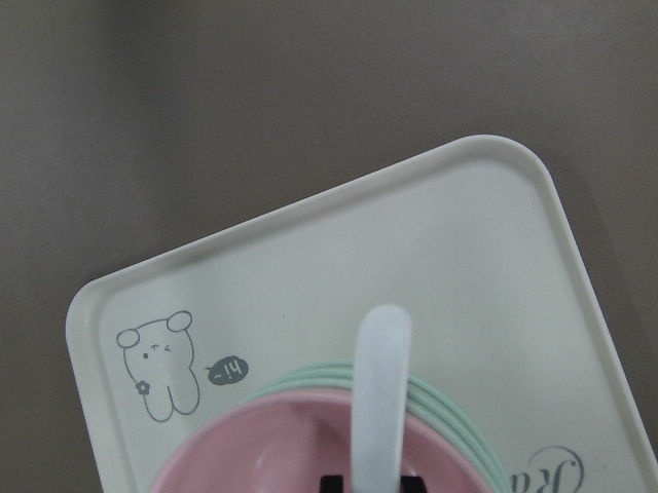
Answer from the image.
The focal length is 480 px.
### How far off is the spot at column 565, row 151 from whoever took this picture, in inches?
9.2 inches

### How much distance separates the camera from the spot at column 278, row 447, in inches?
8.5 inches

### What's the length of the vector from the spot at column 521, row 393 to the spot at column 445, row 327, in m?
0.048 meters

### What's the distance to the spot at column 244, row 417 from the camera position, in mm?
192 millimeters

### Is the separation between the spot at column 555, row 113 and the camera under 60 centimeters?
Yep

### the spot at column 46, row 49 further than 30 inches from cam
Nope

